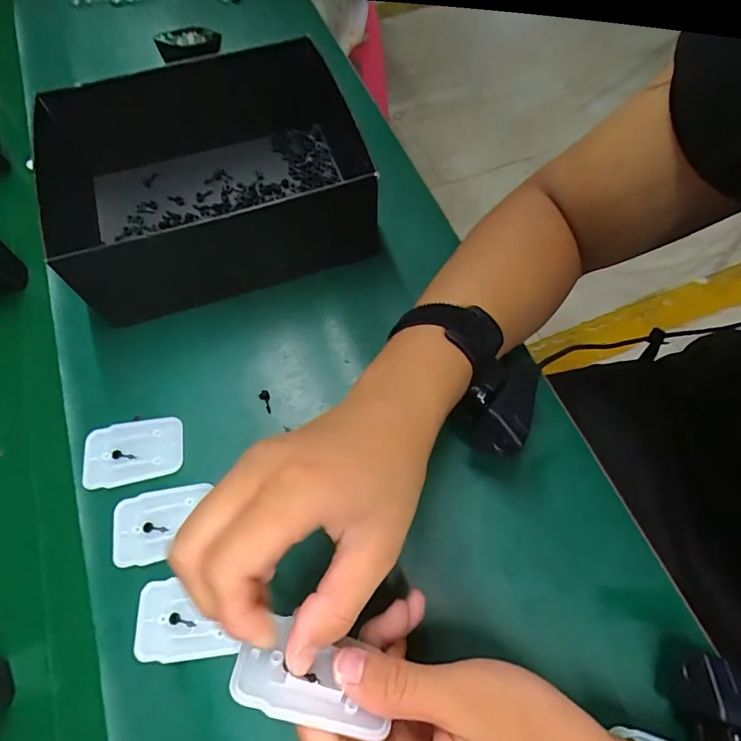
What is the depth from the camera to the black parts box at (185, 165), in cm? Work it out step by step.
Edge pixels: (40, 225), (370, 154)
Actual span parallel to the image plane ≈ 29.6 cm
Apparent span = √((370 − 40)² + (225 − 154)²) = 338 px
Focal length ≈ 470 px
Distance = focal length × actual span ÷ apparent span = 470 × 29.6 ÷ 338 = 41.2 cm
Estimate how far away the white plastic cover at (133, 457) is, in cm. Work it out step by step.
Edge pixels: (83, 461), (183, 445)
Actual span parallel to the image plane ≈ 7.3 cm
Apparent span = √((183 − 83)² + (461 − 445)²) = 101 px
Distance = focal length × actual span ÷ apparent span = 470 × 7.3 ÷ 101 = 34.0 cm
